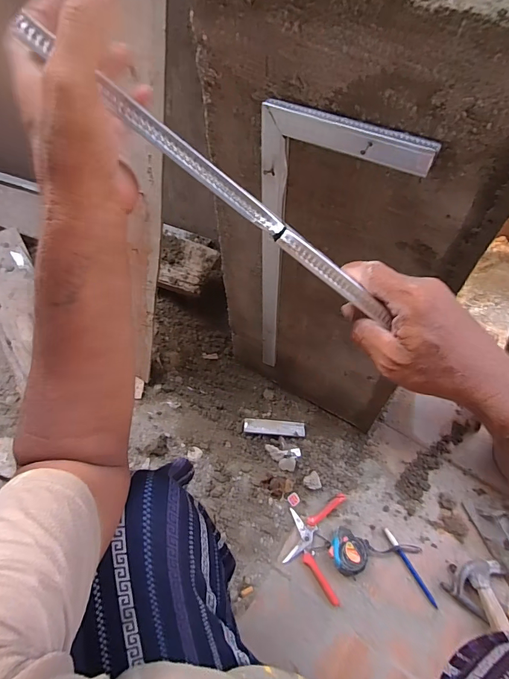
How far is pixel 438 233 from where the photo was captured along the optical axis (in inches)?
16.56

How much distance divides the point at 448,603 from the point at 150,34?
1.034 metres

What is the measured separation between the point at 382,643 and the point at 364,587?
0.085 m

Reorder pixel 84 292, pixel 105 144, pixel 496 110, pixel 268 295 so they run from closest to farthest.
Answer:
pixel 105 144 → pixel 84 292 → pixel 496 110 → pixel 268 295

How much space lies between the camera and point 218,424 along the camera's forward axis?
2.794ft

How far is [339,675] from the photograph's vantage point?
0.657 meters

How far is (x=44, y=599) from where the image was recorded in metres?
0.228

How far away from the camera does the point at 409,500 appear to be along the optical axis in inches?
31.73

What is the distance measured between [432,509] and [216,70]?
85.8cm

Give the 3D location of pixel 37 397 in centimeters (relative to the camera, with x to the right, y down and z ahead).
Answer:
(-18.1, 4.8, 31.6)

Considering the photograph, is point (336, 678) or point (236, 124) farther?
point (336, 678)

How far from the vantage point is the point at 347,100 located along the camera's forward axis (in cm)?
36.8

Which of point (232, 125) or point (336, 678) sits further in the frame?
point (336, 678)

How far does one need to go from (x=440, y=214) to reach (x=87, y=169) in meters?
0.346

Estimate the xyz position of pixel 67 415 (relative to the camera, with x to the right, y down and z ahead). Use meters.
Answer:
(-0.158, 0.064, 0.321)

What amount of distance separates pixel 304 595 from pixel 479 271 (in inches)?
39.64

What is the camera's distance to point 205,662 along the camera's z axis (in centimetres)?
38.6

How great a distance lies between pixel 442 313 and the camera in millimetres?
277

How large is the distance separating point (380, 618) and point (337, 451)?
30.6 centimetres

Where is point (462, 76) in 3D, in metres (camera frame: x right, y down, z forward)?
(0.169, -0.214, 0.309)

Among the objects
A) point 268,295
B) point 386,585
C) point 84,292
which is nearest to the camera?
point 84,292

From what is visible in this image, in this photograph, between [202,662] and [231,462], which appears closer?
[202,662]

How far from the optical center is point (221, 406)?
34.49 inches
